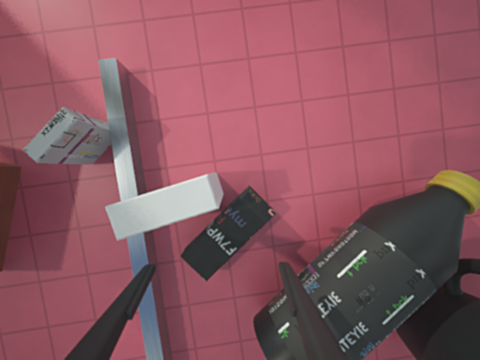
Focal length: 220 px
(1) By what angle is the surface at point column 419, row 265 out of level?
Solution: 11 degrees
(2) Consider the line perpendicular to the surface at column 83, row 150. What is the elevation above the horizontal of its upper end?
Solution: 0 degrees
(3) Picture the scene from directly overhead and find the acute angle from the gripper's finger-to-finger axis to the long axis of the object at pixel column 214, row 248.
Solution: 44 degrees
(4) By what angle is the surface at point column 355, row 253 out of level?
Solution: 63 degrees
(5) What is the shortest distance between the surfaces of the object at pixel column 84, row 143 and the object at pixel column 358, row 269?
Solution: 16.6 centimetres
